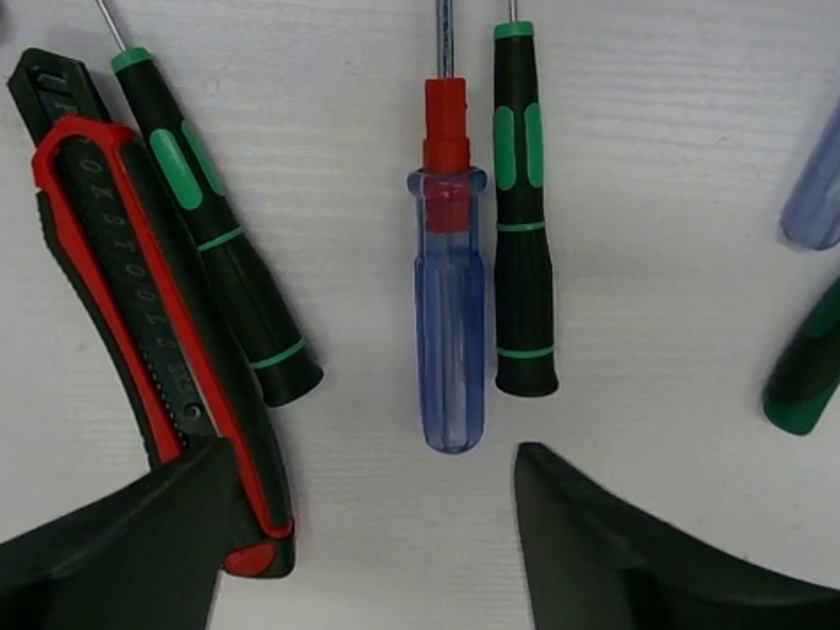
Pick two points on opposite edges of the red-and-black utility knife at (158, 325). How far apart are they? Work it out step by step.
Actual size ≈ 15.9 cm
Endpoints: (28, 51), (277, 575)
Size in the image = sqrt((277 - 28)^2 + (575 - 51)^2) = 580 px
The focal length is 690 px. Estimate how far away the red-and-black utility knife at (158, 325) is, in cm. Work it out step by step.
Depth = focal length * actual size / size in the image = 690 * 15.9 / 580 = 18.9 cm
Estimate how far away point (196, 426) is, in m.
0.198
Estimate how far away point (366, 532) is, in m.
0.229
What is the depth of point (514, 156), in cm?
17.7
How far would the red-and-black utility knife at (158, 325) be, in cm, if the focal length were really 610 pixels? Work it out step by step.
Depth = focal length * actual size / size in the image = 610 * 15.9 / 580 = 16.7 cm
